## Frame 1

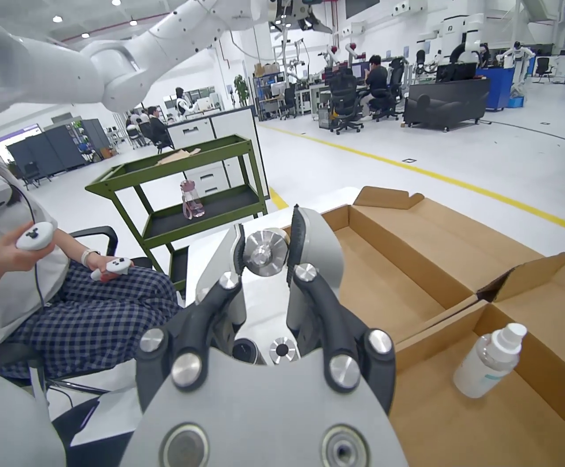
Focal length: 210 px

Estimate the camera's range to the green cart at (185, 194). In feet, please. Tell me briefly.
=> 4.0 feet.
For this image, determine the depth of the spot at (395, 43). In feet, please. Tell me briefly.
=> I'd say 17.1 feet.
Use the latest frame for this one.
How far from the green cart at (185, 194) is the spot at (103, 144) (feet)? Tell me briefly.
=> ~19.1 feet
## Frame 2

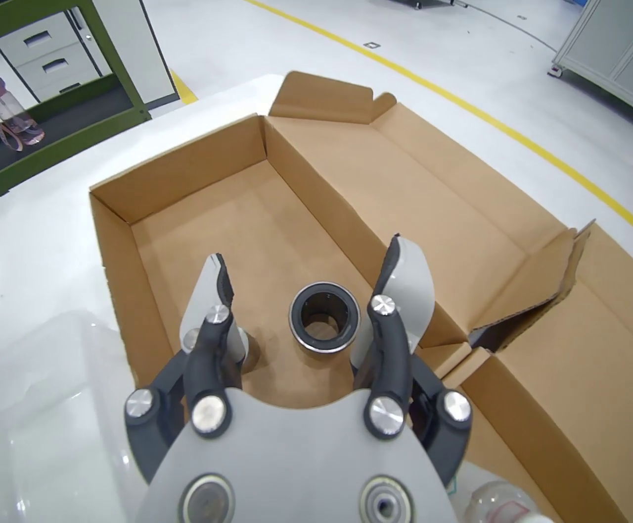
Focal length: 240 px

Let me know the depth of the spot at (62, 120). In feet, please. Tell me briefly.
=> Around 2.5 feet.
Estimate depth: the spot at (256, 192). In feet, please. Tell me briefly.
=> That's 1.0 feet.
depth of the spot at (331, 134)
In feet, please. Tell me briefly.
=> 1.0 feet.
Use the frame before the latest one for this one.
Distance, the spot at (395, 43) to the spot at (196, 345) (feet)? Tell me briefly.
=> About 25.5 feet apart.
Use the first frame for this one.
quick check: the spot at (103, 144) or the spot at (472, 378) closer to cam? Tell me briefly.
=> Going with the spot at (472, 378).
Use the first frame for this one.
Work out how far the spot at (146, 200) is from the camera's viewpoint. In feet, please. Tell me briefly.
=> Depth: 4.2 feet.
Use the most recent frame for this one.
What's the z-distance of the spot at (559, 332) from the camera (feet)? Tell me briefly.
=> Depth: 0.6 feet.
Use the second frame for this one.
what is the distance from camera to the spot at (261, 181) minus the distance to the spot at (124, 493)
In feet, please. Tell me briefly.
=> The spot at (261, 181) sits 0.5 feet further back.
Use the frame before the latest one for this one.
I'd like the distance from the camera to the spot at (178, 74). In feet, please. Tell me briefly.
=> Approximately 18.5 feet.
